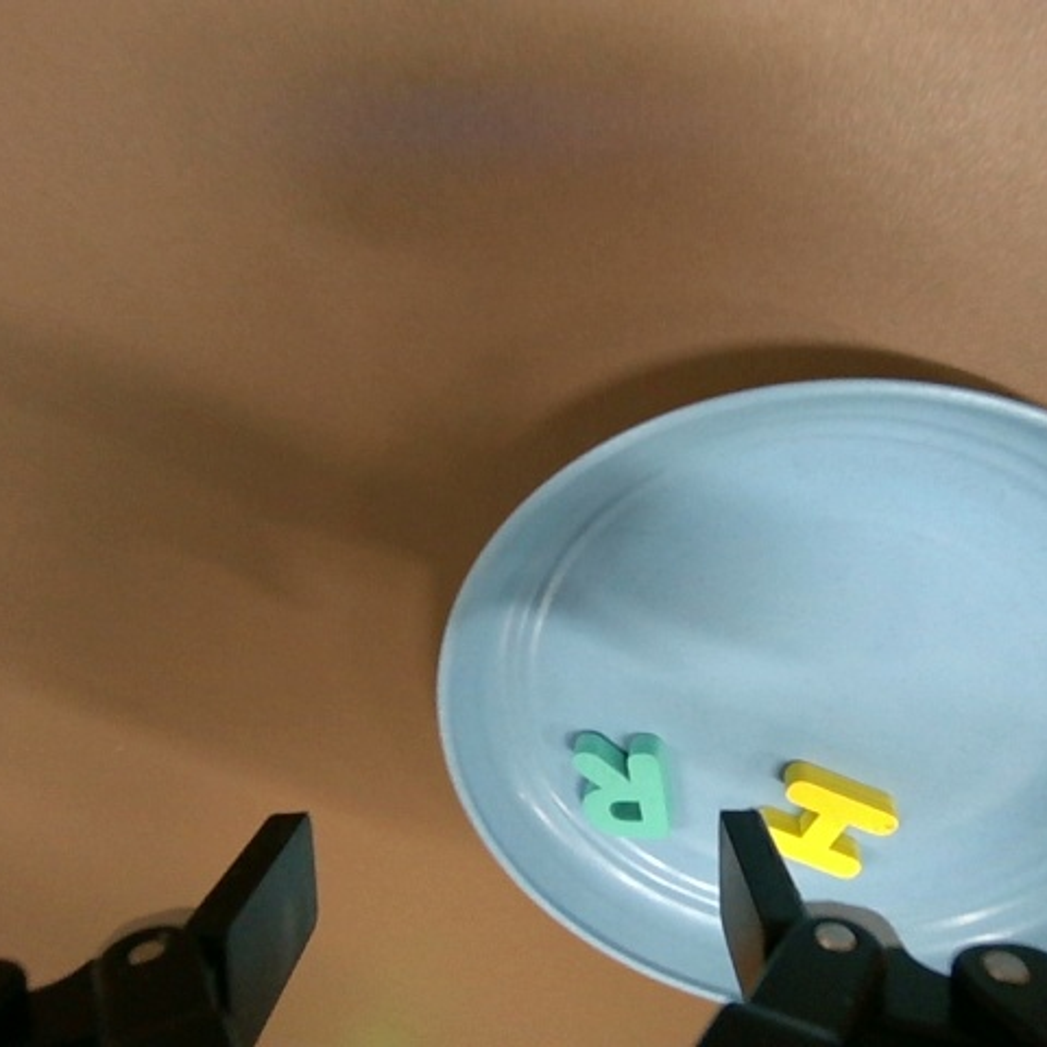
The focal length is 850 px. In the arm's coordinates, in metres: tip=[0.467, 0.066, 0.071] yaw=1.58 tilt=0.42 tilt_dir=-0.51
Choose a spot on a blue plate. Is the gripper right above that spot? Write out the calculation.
Blue plate: pixel (1004, 590)
Where the gripper would land: (582, 637)
Error right in the image ~ 0.099 m
Error up in the image ~ 0.025 m
Image right, in the arm's axes = (cos(yaw), sin(yaw)) = (cos(1.58), sin(1.58)) = (-0.009, 1.000)
Image up, in the arm's axes = (-sin(yaw), cos(yaw)) = (-1.000, -0.009)
Move = error right * image right + error up * image up = 0.099 * (-0.009, 1.000) + 0.025 * (-1.000, -0.009) = (-0.026, 0.099) m
New position = tip + move = (0.467, 0.066) + (-0.026, 0.099) = (0.441, 0.165) m
Length of the move = sqrt((-0.026)**2 + 0.099**2) = 0.102 m
Lined up (within 0.02 m)? 0.102 >= 0.02, so no
